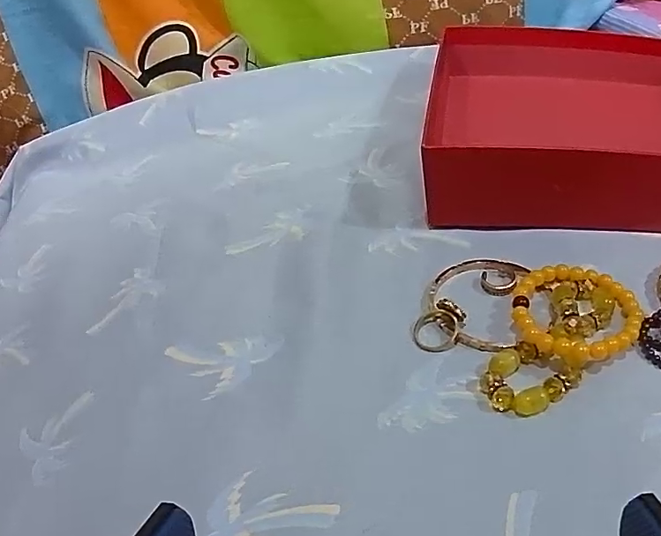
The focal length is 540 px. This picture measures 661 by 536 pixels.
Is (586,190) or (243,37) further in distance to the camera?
(243,37)

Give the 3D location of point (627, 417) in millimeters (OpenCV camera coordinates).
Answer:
(113, 55, 179)

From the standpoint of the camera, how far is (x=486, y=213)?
0.274 metres

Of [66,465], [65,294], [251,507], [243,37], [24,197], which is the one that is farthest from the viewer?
[243,37]

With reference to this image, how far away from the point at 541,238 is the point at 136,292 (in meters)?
0.227

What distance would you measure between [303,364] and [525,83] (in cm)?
33.3

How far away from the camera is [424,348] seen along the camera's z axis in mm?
228

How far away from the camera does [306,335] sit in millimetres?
248

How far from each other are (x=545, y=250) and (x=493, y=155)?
56mm

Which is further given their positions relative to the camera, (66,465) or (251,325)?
(251,325)

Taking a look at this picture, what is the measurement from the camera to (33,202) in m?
0.436

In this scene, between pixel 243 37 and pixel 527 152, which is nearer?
pixel 527 152

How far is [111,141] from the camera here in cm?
47.4

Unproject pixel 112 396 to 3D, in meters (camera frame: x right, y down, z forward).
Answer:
(-0.107, 0.058, 0.243)

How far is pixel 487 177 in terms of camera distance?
10.21 inches

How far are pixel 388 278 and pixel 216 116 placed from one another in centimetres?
27.8

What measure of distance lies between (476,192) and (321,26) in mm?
303

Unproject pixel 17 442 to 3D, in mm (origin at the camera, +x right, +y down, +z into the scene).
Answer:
(-162, 80, 232)

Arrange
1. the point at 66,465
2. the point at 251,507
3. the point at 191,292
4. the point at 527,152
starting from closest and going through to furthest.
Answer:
the point at 251,507 → the point at 66,465 → the point at 527,152 → the point at 191,292

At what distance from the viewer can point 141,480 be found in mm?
202

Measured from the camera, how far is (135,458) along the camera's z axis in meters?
0.212

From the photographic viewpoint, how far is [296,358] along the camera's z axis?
239 millimetres

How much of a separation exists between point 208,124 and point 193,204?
0.432ft
